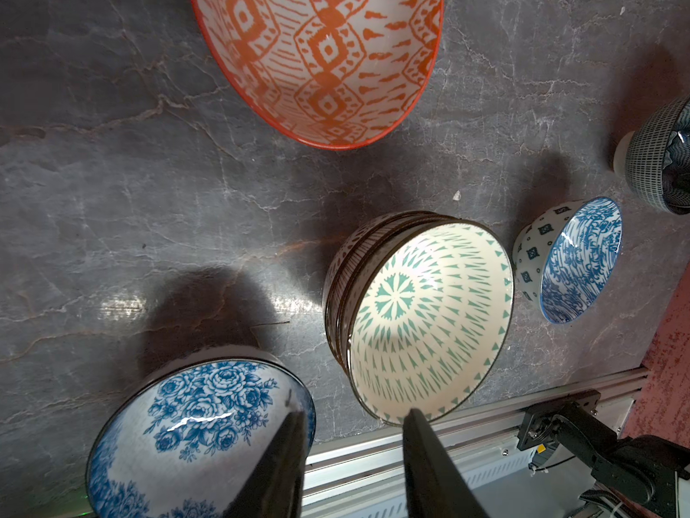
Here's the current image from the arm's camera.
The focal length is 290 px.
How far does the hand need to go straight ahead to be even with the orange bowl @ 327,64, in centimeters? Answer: 14.4 centimeters
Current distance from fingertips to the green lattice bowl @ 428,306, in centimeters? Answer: 13.6 centimeters
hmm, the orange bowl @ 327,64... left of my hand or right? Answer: left
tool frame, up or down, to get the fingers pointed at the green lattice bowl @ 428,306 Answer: down
